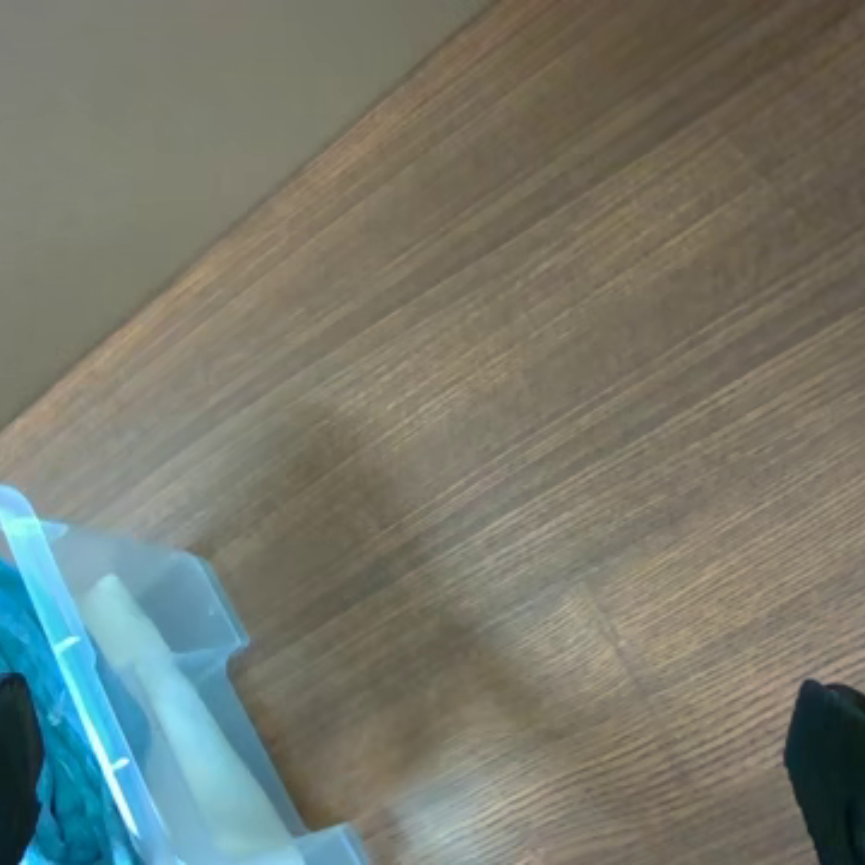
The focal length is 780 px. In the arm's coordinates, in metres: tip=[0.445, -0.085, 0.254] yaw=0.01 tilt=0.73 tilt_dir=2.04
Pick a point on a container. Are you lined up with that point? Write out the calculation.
Container: at (63, 556)
Going straight down, the gripper lands at: (662, 632)
Gap right in the image ~ -0.219 m
Gap up in the image ~ 0.030 m
Image right, in the arm's axes = (cos(yaw), sin(yaw)) = (cos(0.01), sin(0.01)) = (1.000, 0.010)
Image up, in the arm's axes = (-sin(yaw), cos(yaw)) = (-0.010, 1.000)
Move = gap right * image right + gap up * image up = -0.219 * (1.000, 0.010) + 0.030 * (-0.010, 1.000) = (-0.219, 0.028) m
Goal = tip + move = (0.445, -0.085) + (-0.219, 0.028) = (0.226, -0.057) m
Distance to move = sqrt((-0.219)**2 + 0.028**2) = 0.221 m
Lined up (within 0.02 m)? 0.221 >= 0.02, so no
